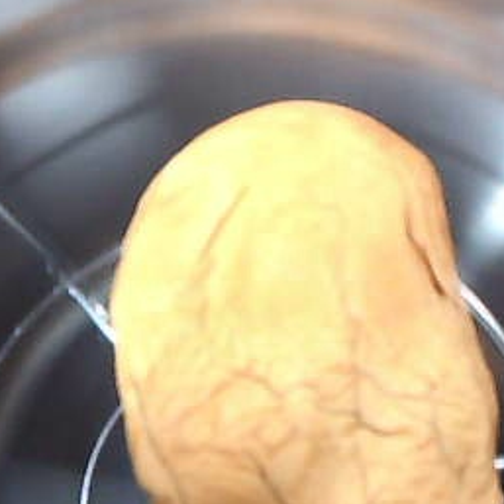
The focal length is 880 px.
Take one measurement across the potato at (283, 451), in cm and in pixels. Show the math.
Actual size ~ 4.1 cm
Endpoints: (140, 477), (495, 413)
Size in pixels = sqrt((495 - 140)**2 + (477 - 413)**2) = 361 px
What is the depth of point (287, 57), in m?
0.129
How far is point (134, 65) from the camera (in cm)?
12.9
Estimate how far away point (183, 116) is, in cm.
13.5
